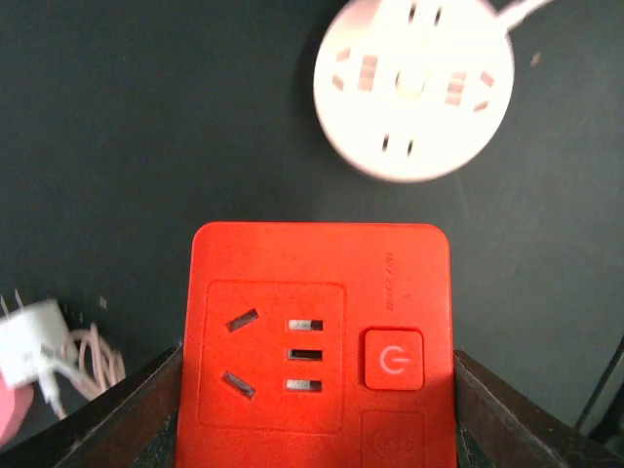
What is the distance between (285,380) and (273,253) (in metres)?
0.027

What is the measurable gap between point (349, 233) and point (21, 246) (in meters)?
0.274

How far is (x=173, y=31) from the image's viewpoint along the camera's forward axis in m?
0.234

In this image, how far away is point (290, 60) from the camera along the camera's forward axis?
8.98 inches

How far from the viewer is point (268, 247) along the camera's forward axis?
3.38 inches

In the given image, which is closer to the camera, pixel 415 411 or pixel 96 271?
pixel 415 411

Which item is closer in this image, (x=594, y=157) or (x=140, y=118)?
(x=594, y=157)

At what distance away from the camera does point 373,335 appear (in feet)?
0.265

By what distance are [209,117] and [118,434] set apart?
20.5 cm

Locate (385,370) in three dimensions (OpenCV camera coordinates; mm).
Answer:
(15, 28, 79)

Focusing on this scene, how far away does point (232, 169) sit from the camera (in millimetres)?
239

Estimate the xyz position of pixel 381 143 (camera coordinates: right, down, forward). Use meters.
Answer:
(0.036, -0.049, 0.199)

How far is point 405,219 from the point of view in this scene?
0.230 m

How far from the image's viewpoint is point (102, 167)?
24.9cm

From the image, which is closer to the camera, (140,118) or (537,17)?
(537,17)

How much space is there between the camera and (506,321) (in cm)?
23.0

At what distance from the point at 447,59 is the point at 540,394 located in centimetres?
20.4
